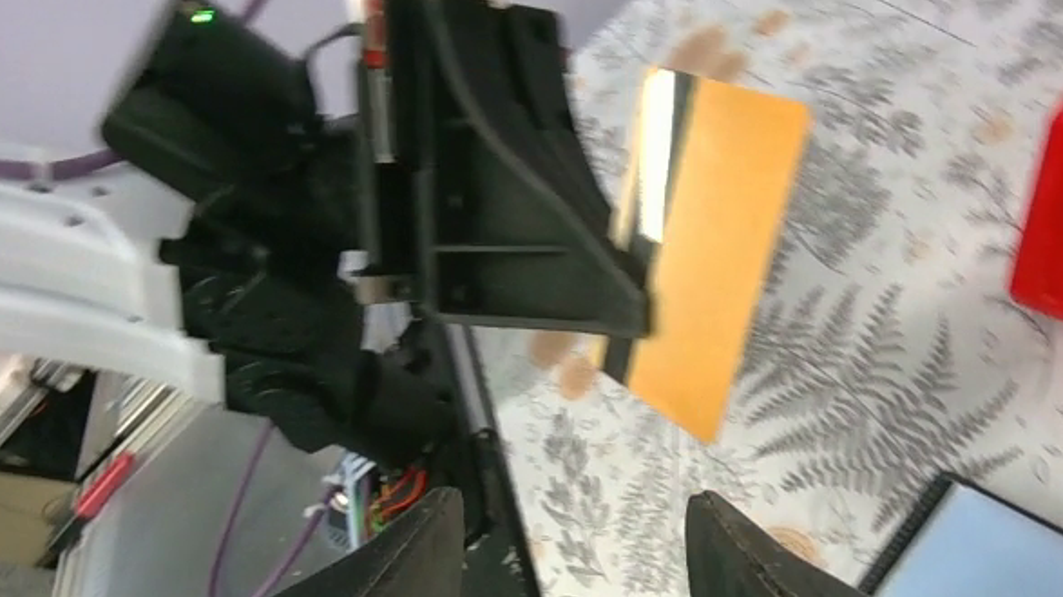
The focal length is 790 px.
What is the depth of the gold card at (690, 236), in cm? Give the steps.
Physical size: about 8.3 cm
Edges: (645, 401), (732, 85)
Apparent size = sqrt((732 - 645)^2 + (401 - 85)^2) = 328 px
Depth = focal length * physical size / apparent size = 790 * 8.3 / 328 = 20.0 cm
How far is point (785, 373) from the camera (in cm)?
36.7
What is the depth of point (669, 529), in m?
0.370
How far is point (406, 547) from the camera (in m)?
0.108
